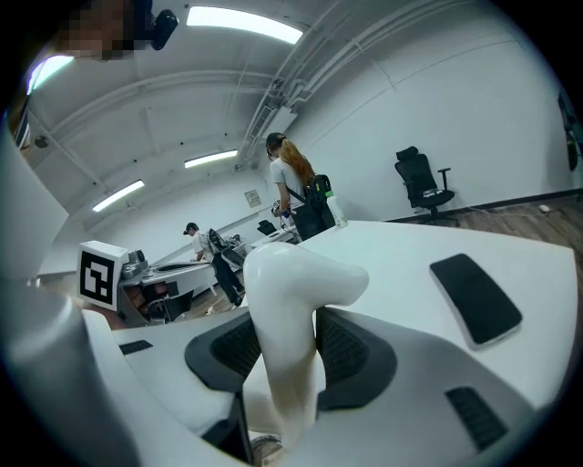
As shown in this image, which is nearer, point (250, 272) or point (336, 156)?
point (250, 272)

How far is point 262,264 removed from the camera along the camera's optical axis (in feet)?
0.27

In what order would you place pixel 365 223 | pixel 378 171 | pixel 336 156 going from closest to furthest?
pixel 365 223 < pixel 378 171 < pixel 336 156

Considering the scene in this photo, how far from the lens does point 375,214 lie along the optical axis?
242.9cm

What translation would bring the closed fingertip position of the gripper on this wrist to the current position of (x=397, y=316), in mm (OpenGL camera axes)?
(167, -68, -54)

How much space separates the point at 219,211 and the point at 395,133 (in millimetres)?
4351

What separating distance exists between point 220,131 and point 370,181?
331.9cm

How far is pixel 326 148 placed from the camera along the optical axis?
250.6 cm

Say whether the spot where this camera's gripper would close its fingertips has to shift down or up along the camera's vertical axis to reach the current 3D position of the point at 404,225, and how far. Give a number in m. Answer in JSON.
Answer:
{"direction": "up", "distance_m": 0.091}

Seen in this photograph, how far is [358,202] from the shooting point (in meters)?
2.60

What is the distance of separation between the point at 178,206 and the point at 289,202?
369.0cm

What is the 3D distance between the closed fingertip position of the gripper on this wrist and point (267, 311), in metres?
0.03

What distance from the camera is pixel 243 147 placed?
10.396 ft

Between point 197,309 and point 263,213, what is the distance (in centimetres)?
325.5

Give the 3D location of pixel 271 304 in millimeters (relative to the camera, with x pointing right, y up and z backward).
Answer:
(-13, -42, -81)

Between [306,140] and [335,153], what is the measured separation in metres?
0.81

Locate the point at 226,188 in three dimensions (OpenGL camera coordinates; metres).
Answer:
(-1.981, 1.466, -3.800)

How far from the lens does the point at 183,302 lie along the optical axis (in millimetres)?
191

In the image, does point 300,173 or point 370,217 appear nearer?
point 300,173

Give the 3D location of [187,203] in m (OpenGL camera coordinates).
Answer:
(-2.872, 0.906, -3.188)

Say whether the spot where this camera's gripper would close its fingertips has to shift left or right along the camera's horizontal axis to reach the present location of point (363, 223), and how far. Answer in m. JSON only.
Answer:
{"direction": "right", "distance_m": 0.347}

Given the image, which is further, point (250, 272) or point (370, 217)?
point (370, 217)

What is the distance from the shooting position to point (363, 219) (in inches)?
105.56

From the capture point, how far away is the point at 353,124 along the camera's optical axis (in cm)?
188.3

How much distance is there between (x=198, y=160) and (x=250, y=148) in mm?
1471

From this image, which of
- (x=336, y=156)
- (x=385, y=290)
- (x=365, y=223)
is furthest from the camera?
(x=336, y=156)

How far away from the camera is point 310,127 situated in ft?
8.16
